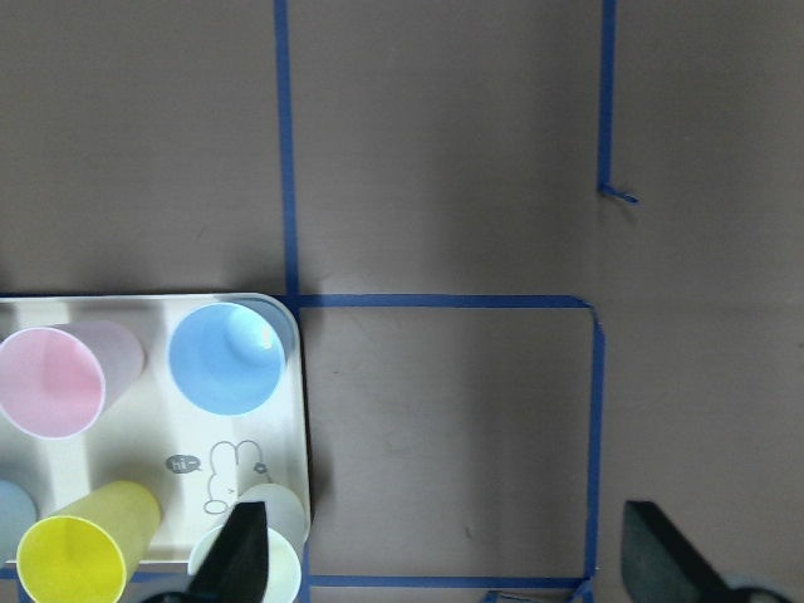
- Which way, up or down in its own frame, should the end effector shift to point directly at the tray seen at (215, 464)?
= down
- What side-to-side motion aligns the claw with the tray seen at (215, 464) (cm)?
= left 17.0
